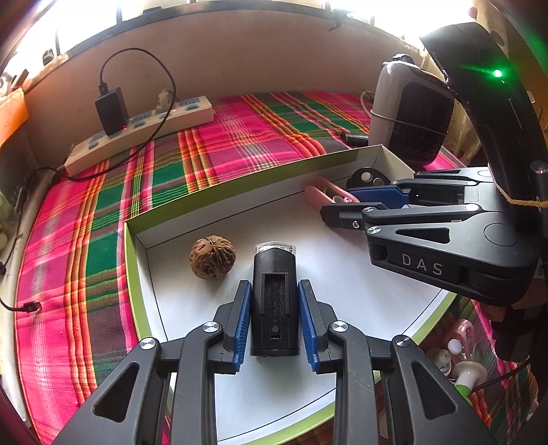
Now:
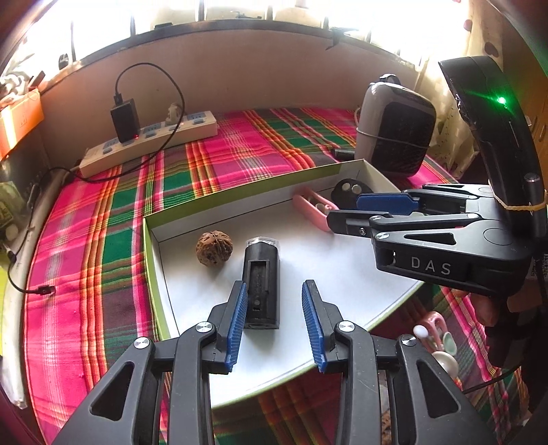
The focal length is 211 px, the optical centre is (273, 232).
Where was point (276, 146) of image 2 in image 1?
[280, 131]
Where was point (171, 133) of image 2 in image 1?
[161, 121]
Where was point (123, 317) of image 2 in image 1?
[111, 341]
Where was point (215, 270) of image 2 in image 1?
[216, 283]
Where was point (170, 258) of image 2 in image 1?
[160, 269]
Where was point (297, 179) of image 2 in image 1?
[308, 167]
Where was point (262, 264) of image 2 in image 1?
[278, 278]
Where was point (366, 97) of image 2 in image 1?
[381, 77]
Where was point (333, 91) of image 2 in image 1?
[336, 75]
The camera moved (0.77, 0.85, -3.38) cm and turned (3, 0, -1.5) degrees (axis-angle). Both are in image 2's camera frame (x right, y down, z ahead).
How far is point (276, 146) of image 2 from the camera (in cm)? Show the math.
Same point in image 1: (280, 131)
Lens distortion: too large to triangulate
Depth ≈ 30.3 cm
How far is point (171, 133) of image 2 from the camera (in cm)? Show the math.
Same point in image 1: (161, 121)
Lens distortion: too large to triangulate
Depth ≈ 27.8 cm
